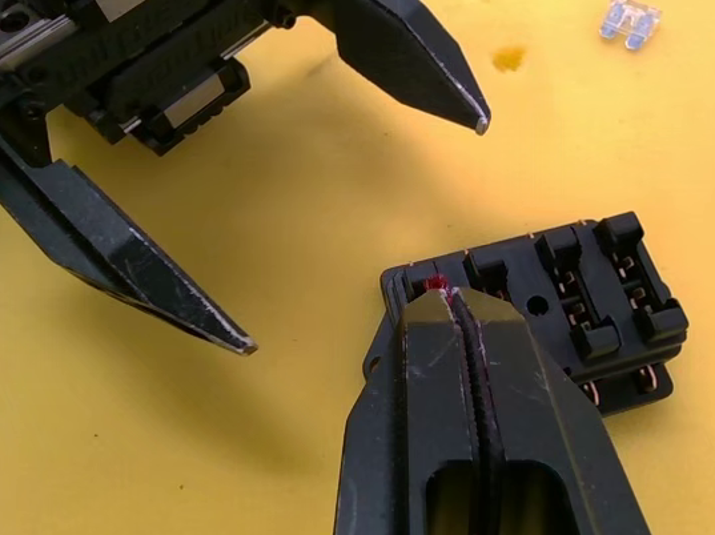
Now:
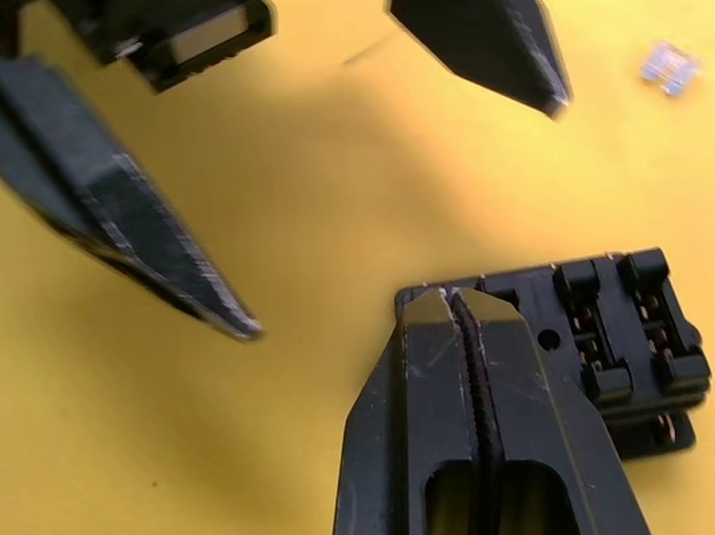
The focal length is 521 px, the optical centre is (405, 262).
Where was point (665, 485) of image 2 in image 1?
[649, 430]
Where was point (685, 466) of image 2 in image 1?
[667, 410]
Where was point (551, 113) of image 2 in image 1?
moved
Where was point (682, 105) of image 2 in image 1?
[646, 58]
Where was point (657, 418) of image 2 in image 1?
[639, 370]
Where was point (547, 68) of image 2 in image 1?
moved
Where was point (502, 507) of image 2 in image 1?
on the gripper
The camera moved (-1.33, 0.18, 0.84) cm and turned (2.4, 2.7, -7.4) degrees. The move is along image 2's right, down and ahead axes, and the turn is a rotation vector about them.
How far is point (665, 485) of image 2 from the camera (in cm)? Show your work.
Match in image 1: (649, 430)
Lens distortion: small
With the camera's turn undone = (649, 430) rotated by (-2.4, -2.7, 7.4) degrees = (599, 479)
Parallax in x = 599 - 665 = -66 px
Pixels from centre = 599 - 405 = 194 px
Depth = (focal length * move right - pixels from centre * move ahead) / parallax = (521 * (-1.33) - 194 * 0.84) / (-66) = (-692.93 - 162.96) / (-66) = -855.89 / (-66) = 13.0 cm
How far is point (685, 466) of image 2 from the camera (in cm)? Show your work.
Match in image 1: (667, 410)
Lens distortion: small
With the camera's turn undone = (667, 410) rotated by (-2.4, -2.7, 7.4) degrees = (618, 461)
Parallax in x = 618 - 685 = -67 px
Pixels from centre = 618 - 405 = 213 px
Depth = (focal length * move right - pixels from centre * move ahead) / parallax = (521 * (-1.33) - 213 * 0.84) / (-67) = (-692.93 - 178.92) / (-67) = -871.85 / (-67) = 13.0 cm
